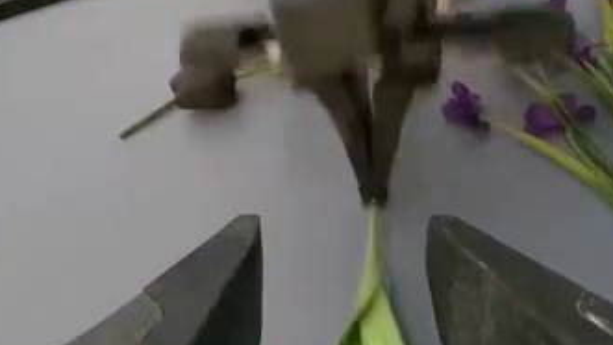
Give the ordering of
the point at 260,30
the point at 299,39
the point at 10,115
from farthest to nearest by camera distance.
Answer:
1. the point at 10,115
2. the point at 260,30
3. the point at 299,39

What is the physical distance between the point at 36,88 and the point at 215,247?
0.494 metres

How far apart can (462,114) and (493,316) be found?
28.6 cm

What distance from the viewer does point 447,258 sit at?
9.5 centimetres

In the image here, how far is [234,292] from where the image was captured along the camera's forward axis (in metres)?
0.079

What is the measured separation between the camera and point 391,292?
296 mm

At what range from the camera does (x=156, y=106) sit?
1.480ft

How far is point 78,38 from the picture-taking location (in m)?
0.560

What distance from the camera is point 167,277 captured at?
0.262 ft

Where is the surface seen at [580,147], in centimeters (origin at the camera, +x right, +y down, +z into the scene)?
(14.4, -1.3, 31.8)

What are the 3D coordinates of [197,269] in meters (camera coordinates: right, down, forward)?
(-0.015, 0.013, 0.082)

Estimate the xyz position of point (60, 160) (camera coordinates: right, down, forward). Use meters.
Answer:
(-0.184, -0.009, 0.442)

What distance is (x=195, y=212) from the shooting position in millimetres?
368

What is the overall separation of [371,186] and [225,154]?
0.389 feet

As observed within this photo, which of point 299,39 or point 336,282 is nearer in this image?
point 299,39

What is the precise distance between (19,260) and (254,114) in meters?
0.180

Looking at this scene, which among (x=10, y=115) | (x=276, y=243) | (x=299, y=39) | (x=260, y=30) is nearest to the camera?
(x=299, y=39)

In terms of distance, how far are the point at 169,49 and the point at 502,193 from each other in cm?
30.9

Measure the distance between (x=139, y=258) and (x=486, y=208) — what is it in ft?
0.651

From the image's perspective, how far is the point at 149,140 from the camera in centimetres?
42.8

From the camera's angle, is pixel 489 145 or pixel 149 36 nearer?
pixel 489 145

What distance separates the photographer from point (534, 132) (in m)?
0.334

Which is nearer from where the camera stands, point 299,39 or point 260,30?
point 299,39
